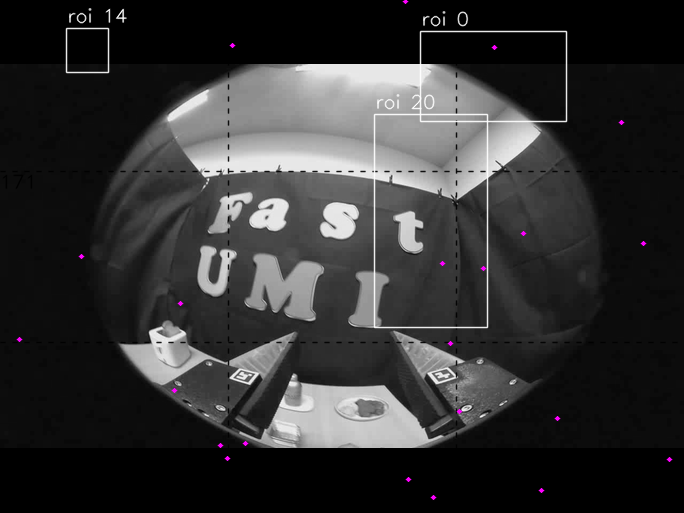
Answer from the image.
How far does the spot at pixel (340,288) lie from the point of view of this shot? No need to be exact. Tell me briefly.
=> About 804 mm.
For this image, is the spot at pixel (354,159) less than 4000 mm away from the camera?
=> Yep.
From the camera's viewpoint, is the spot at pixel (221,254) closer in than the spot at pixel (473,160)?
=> Yep.
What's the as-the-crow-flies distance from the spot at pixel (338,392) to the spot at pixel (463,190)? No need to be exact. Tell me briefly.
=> approx 2220 mm
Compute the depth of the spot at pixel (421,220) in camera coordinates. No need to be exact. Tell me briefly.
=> Approximately 971 mm.
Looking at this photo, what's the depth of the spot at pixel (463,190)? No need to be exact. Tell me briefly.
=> Estimated at 1440 mm.
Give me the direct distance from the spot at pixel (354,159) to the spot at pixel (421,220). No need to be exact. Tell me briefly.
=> Just about 1196 mm.
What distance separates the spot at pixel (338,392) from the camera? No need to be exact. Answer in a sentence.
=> It's about 556 mm away.
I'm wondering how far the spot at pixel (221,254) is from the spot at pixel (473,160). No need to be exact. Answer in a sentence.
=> It comes to 2409 mm.
